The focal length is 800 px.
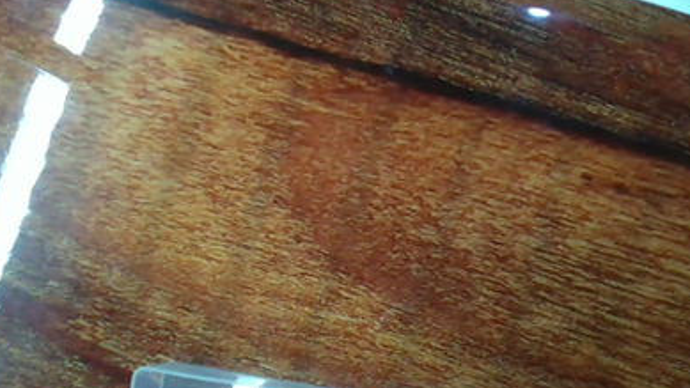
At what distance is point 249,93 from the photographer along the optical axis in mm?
350

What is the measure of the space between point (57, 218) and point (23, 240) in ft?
0.056

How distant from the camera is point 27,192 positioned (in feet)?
1.163

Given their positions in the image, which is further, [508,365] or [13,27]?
[13,27]

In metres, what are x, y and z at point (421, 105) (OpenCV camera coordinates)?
(0.033, -0.038, 0.344)

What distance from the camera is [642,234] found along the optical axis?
331mm

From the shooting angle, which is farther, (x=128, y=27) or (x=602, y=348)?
(x=128, y=27)

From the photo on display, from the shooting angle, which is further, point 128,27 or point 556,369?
point 128,27

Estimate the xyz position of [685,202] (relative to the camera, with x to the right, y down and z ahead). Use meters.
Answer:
(0.143, 0.004, 0.331)

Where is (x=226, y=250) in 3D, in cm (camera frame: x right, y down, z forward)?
(-5.1, 2.4, 34.5)

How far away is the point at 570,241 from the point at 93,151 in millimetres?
208

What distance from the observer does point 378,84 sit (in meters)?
0.346

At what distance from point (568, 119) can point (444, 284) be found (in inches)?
3.46

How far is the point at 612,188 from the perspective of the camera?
0.334 meters

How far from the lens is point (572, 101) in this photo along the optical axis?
33.8cm

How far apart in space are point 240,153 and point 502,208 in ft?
0.378

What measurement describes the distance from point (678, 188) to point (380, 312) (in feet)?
0.445

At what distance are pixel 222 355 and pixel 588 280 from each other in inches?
6.21

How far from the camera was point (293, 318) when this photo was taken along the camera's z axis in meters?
0.341

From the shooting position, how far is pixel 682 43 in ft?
1.102

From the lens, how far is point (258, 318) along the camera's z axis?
342mm
